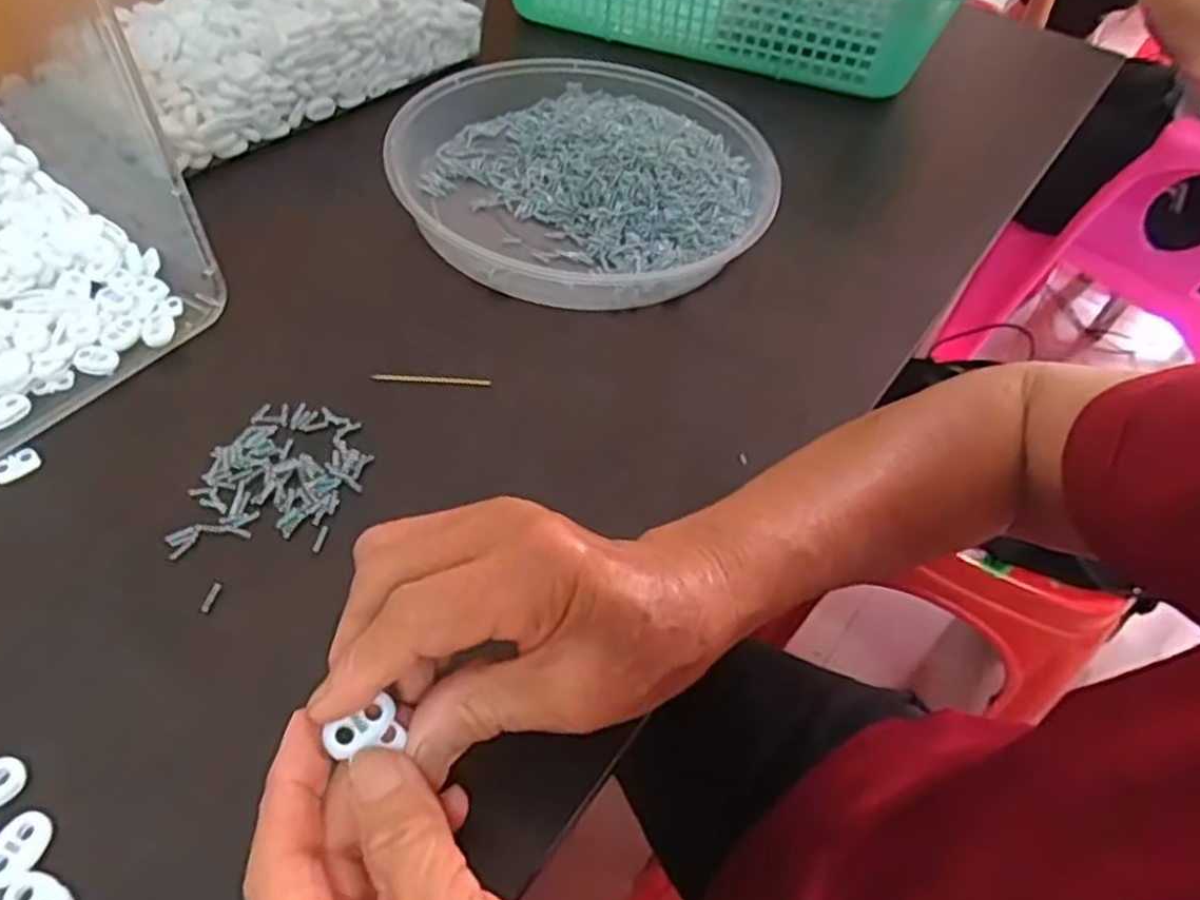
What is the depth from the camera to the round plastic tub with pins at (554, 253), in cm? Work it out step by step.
Opposite edges: (384, 174), (780, 174)
Real span parallel to the image plane ≈ 24.7 cm
Span in pixels = 780 - 384 = 396 px
Focal length ≈ 810 px
Distance = focal length · real span / span in pixels = 810 · 24.7 / 396 = 50.5 cm
